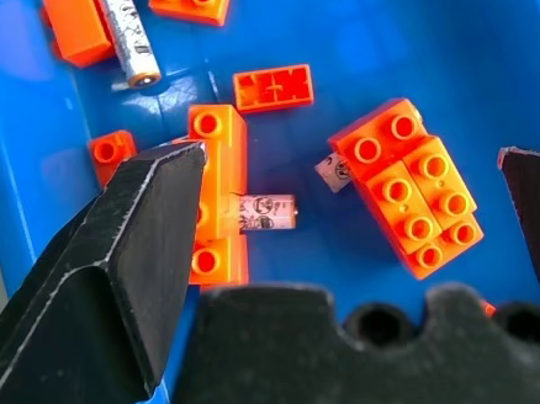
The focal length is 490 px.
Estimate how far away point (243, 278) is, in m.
0.18
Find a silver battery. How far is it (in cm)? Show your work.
Pixel: (132, 43)
Endpoints: (111, 36), (142, 25)
Span in pixels = √((142 - 111)² + (36 - 25)²) = 33 px
Real span ≈ 1.3 cm
Depth = focal length · real span / span in pixels = 490 · 1.3 / 33 = 19.3 cm
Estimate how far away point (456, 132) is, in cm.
19.7
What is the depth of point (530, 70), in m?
0.20
